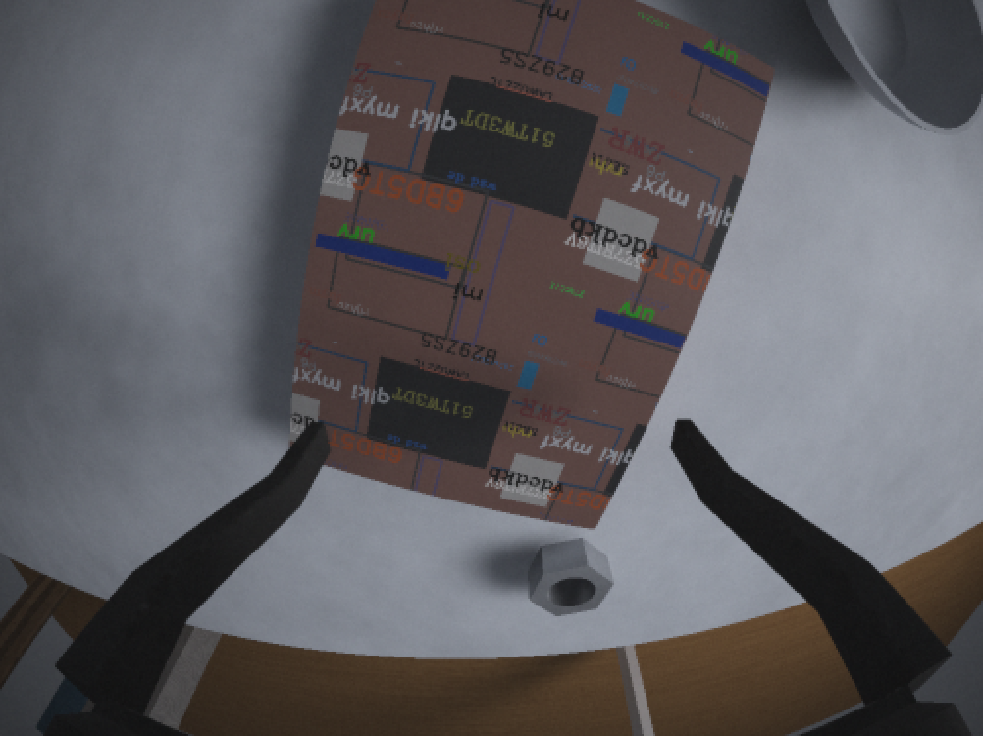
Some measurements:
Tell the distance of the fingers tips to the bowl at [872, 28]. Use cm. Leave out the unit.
24.8
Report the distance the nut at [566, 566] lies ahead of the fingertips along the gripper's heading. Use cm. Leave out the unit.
3.3
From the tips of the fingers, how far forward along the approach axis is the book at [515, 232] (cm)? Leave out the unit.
3.0
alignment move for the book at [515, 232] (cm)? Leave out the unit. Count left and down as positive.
[-0.5, -5.7]
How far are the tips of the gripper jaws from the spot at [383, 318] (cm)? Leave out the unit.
5.8
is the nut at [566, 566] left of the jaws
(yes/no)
No.
